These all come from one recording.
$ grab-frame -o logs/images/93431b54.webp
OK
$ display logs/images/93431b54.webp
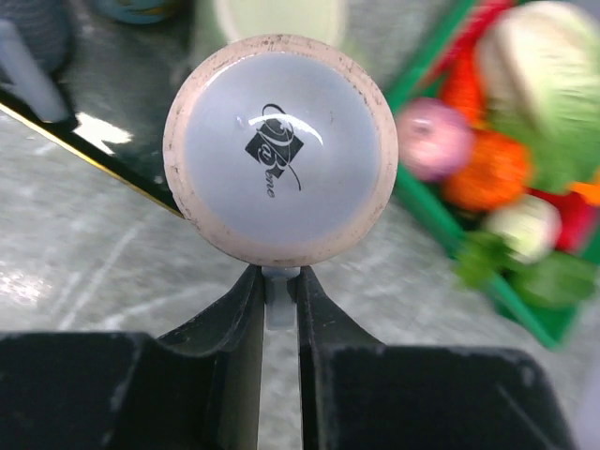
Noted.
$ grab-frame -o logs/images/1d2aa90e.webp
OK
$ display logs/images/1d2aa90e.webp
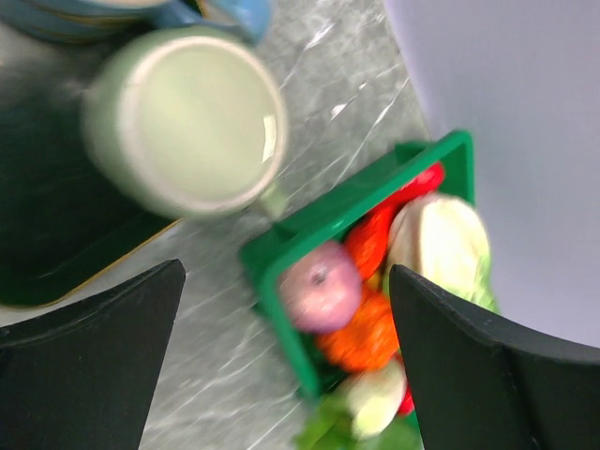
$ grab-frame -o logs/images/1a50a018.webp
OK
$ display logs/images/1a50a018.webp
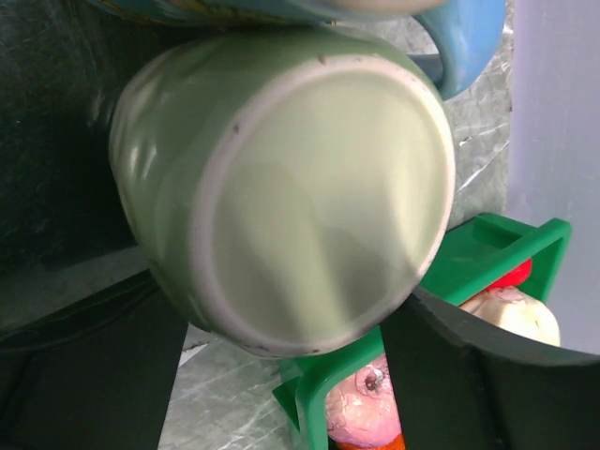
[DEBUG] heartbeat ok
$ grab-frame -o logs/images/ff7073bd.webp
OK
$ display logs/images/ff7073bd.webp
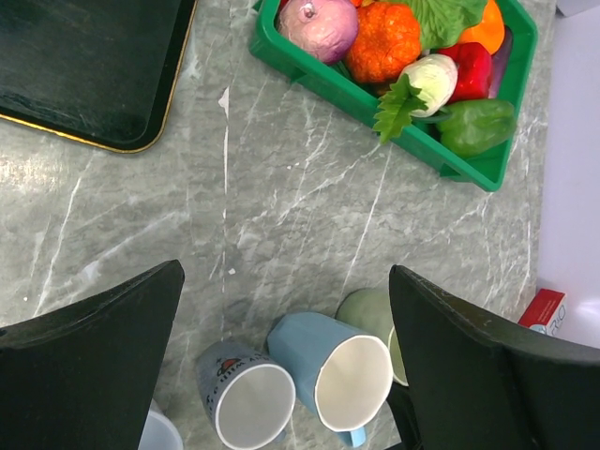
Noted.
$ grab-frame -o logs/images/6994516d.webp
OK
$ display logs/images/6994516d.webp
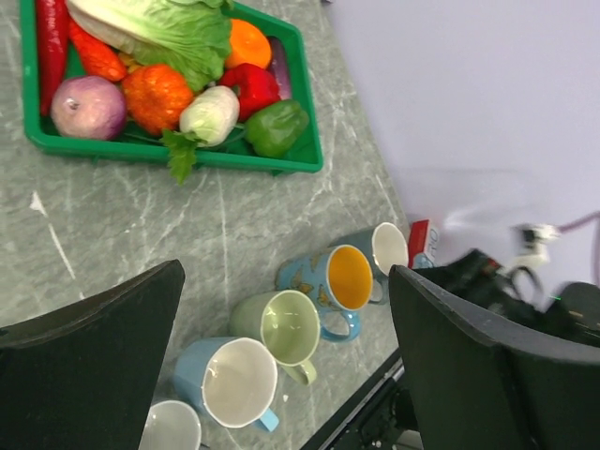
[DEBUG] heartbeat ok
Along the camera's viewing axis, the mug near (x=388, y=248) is 56.6 centimetres out.
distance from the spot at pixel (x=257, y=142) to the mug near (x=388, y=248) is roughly 25.2 centimetres
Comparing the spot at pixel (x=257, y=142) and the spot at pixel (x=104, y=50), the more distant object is the spot at pixel (x=257, y=142).
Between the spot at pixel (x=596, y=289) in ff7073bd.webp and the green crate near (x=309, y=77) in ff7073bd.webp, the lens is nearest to the green crate near (x=309, y=77) in ff7073bd.webp.
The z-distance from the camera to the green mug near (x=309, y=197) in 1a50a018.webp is 7.9 centimetres.
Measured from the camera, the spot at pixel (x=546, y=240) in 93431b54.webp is 32.7 centimetres away.
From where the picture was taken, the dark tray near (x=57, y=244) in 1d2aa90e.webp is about 21.2 centimetres away.
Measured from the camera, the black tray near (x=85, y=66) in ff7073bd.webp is 28.0 centimetres away.
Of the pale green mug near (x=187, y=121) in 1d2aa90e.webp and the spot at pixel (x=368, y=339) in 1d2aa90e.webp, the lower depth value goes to the pale green mug near (x=187, y=121) in 1d2aa90e.webp.
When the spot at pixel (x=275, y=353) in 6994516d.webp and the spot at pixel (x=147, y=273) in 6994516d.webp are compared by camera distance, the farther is the spot at pixel (x=275, y=353) in 6994516d.webp.
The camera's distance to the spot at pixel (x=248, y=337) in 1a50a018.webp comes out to 8.5 centimetres.
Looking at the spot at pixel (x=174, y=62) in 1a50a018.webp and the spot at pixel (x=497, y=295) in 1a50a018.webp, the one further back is the spot at pixel (x=497, y=295) in 1a50a018.webp.
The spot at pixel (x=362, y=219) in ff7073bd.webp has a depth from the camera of 44.0 centimetres.
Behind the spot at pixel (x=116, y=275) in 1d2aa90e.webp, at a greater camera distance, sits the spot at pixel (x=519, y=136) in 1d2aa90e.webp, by 8.9 centimetres.
